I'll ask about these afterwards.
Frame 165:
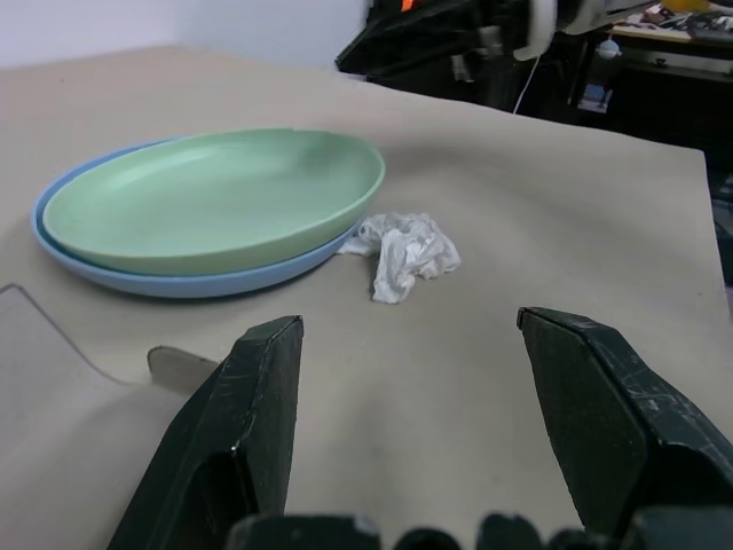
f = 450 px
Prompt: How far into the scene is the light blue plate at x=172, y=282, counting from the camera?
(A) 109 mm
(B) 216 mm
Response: B

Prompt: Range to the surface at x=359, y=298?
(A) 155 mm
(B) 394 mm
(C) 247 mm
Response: C

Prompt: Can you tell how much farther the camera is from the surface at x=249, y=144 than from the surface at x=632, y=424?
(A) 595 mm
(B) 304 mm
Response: B

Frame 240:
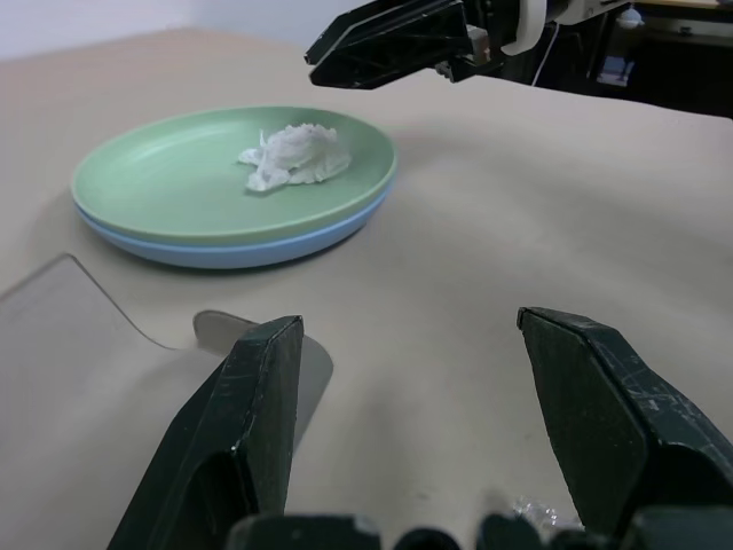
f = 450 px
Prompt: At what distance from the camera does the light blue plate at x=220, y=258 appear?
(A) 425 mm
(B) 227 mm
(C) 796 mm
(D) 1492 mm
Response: B

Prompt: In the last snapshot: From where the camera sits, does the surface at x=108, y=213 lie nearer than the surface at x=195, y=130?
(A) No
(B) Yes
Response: B

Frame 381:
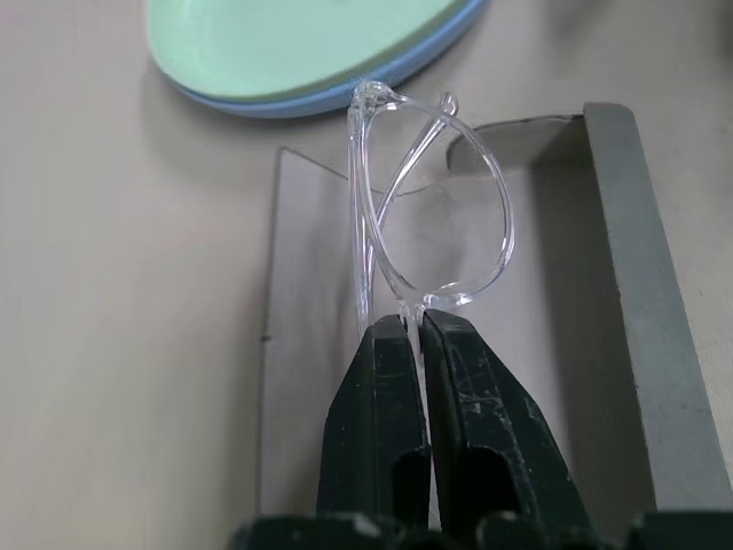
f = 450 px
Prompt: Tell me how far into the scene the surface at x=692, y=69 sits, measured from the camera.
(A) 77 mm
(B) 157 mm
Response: B

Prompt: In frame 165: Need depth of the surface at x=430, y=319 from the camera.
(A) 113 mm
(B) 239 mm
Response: B

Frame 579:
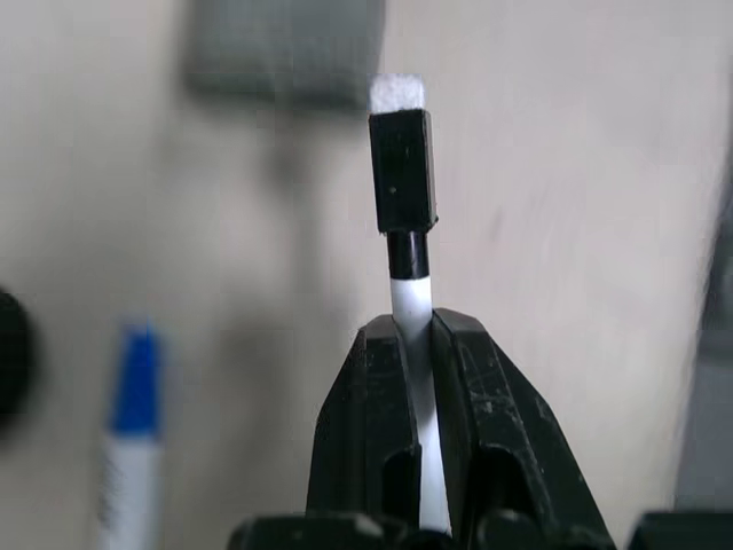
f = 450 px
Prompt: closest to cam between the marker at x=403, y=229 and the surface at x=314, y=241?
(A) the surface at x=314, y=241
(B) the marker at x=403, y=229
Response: B

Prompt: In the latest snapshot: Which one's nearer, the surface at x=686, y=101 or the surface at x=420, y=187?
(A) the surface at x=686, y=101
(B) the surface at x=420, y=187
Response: B

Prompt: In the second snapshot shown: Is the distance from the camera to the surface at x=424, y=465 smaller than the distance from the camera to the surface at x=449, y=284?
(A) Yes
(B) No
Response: A

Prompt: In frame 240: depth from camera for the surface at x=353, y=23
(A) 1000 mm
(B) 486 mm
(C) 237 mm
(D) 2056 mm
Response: C

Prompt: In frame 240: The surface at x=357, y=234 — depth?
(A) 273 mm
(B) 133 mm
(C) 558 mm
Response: A

